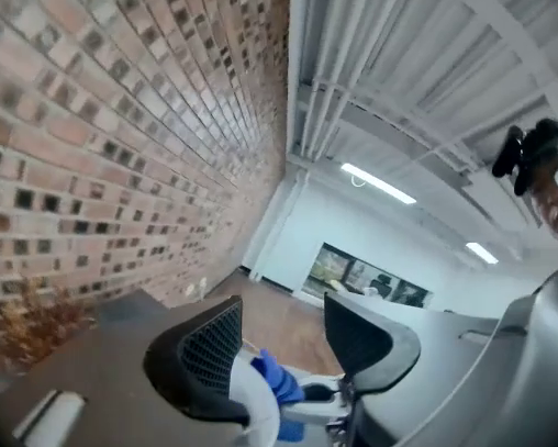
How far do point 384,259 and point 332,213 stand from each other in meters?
1.630

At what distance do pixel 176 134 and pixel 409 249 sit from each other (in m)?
4.508

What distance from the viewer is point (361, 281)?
3.437m

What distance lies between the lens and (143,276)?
0.705 metres

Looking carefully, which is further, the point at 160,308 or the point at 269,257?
the point at 269,257

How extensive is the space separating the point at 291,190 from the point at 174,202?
2739 millimetres

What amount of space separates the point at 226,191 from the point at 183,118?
29.34 inches

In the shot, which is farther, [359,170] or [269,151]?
[359,170]

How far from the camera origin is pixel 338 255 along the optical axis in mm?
3428

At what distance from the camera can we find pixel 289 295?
3.298m

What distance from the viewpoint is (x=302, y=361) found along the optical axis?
5.069 feet

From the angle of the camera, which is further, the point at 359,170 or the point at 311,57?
the point at 359,170

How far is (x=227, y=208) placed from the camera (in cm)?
142.7

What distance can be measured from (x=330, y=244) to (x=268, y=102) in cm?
292.0

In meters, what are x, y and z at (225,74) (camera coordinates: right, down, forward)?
(-0.238, -0.650, 0.546)

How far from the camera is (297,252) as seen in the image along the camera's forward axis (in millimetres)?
3394

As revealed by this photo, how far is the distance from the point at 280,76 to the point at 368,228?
329.5cm

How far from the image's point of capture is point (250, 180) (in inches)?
65.38

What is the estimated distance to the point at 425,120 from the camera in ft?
3.775

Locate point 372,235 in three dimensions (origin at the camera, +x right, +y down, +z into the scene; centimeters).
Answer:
(203.8, 29.0, 334.5)

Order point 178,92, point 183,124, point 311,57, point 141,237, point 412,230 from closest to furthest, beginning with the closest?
1. point 178,92
2. point 183,124
3. point 141,237
4. point 311,57
5. point 412,230

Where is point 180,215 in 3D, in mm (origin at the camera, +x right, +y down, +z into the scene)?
(-528, -34, 820)

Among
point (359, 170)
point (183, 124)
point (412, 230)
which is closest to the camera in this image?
point (183, 124)
